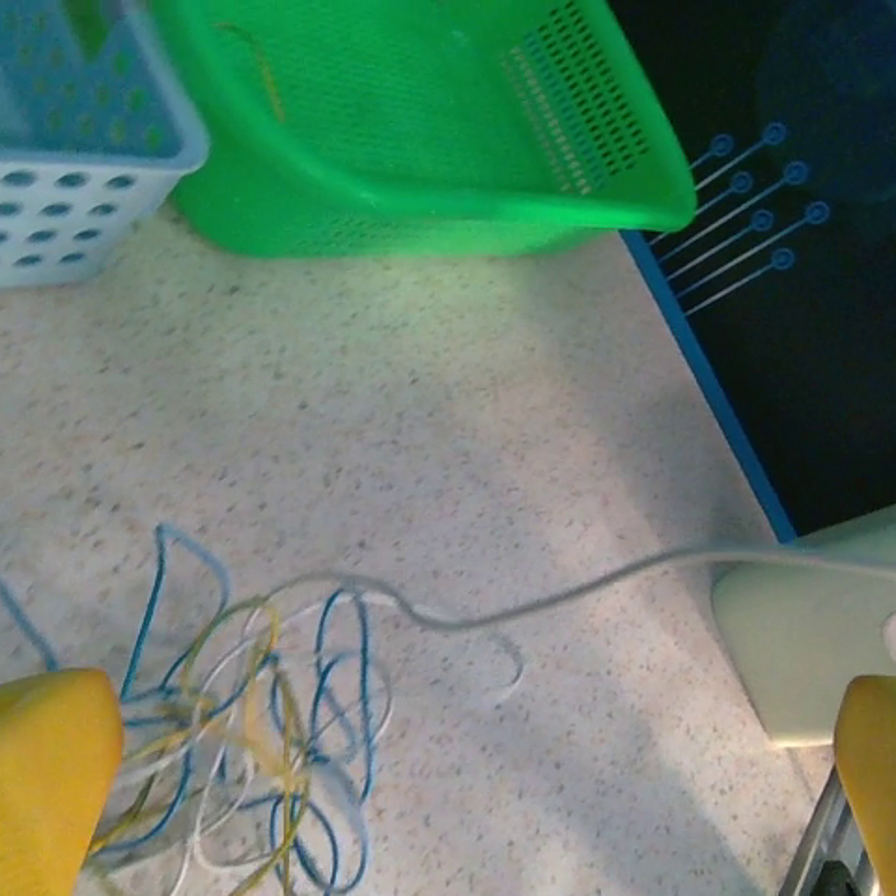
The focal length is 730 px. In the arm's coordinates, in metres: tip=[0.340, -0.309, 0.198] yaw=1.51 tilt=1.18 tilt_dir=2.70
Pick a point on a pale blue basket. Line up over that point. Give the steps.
Pale blue basket: at (36, 126)
Going straight down, the gripper lands at: (55, 813)
Gap right in the picture ≈ -0.081 m
Gap up in the picture ≈ 0.232 m
Picture right, in the arm's axes = (cos(yaw), sin(yaw)) = (cos(1.51), sin(1.51)) = (0.061, 0.998)
Picture up, in the arm's axes = (-sin(yaw), cos(yaw)) = (-0.998, 0.061)
Move = gap right * picture right + gap up * picture up = -0.081 * (0.061, 0.998) + 0.232 * (-0.998, 0.061) = (-0.236, -0.067) m
Goal = tip + move = (0.340, -0.309) + (-0.236, -0.067) = (0.104, -0.376) m
Length of the move = sqrt((-0.236)^2 + (-0.067)^2) = 0.245 m
Already lined up (within 0.02 m)? 0.245 >= 0.02, so no
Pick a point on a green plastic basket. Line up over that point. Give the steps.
Green plastic basket: at (379, 126)
Going straight down, the gripper lands at: (55, 813)
Gap right in the picture ≈ 0.068 m
Gap up in the picture ≈ 0.379 m
Picture right, in the arm's axes = (cos(yaw), sin(yaw)) = (cos(1.51), sin(1.51)) = (0.061, 0.998)
Picture up, in the arm's axes = (-sin(yaw), cos(yaw)) = (-0.998, 0.061)
Move = gap right * picture right + gap up * picture up = 0.068 * (0.061, 0.998) + 0.379 * (-0.998, 0.061) = (-0.374, 0.091) m
Goal = tip + move = (0.340, -0.309) + (-0.374, 0.091) = (-0.034, -0.218) m
Length of the move = sqrt((-0.374)^2 + 0.091^2) = 0.385 m
Already lined up (within 0.02 m)? 0.385 >= 0.02, so no
